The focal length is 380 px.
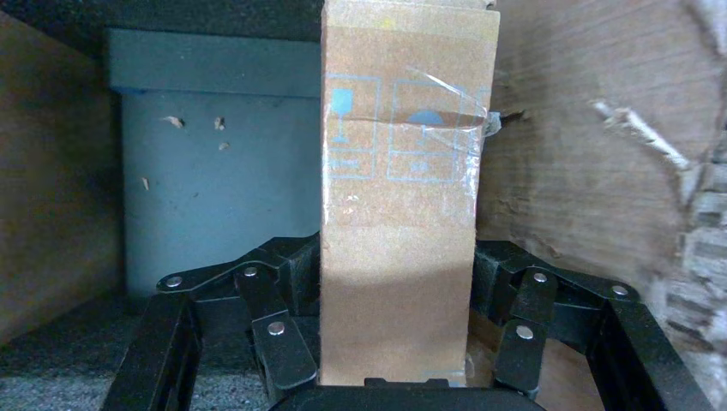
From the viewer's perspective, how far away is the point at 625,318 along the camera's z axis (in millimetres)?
92

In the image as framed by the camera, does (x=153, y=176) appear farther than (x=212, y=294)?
Yes

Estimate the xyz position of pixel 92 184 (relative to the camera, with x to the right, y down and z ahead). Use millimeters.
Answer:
(-214, -20, 289)

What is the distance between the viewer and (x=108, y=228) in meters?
0.305

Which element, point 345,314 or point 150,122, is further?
point 150,122

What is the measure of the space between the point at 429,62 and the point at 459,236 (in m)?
0.057

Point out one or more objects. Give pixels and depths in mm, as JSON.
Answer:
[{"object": "cardboard box", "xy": [399, 213], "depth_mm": 121}]

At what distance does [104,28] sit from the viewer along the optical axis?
0.826ft

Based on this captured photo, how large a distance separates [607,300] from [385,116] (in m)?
0.081

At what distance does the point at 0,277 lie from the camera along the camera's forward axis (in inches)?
9.15

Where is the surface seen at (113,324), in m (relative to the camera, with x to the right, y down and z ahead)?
(-0.198, 0.090, 0.290)

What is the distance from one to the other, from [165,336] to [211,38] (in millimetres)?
243

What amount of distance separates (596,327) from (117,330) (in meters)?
0.316

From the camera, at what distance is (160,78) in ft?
0.872

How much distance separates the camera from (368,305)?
0.124 meters

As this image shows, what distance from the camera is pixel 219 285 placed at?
10.6cm

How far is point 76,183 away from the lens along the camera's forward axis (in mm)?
278
